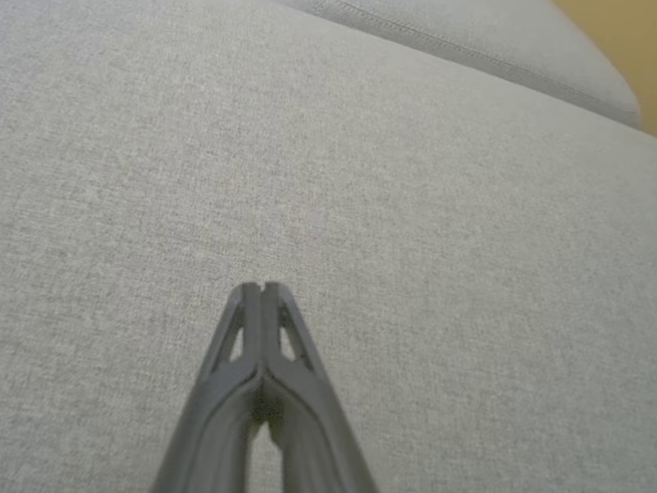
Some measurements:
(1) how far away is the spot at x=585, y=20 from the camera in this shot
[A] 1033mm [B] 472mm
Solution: [A] 1033mm
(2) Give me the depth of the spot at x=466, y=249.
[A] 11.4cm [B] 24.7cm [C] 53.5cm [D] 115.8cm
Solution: [B] 24.7cm
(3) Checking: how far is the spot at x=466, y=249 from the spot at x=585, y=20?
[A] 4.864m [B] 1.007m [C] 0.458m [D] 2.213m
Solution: [B] 1.007m
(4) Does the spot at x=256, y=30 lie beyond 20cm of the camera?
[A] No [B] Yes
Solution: [B] Yes
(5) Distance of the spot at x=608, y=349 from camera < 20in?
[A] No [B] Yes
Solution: [B] Yes
